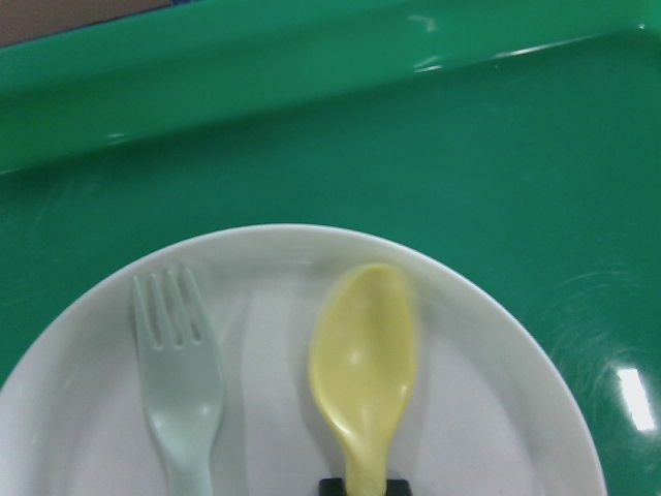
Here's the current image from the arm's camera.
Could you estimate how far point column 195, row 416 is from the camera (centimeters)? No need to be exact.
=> 15
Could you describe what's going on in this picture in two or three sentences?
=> Two pieces of cutlery, one pale and one yellow, lie side by side on a round white dish. The dish sits on a glossy green surface with a raised edge, which looks like a tray. Dark gripper tips show at the bottom edge, by the handle of the yellow piece.
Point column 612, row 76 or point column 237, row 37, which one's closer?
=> point column 237, row 37
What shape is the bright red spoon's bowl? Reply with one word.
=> Yellow
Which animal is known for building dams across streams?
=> The beaver
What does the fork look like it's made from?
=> Plastic, by the look of it
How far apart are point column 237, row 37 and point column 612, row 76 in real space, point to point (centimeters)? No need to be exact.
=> 13
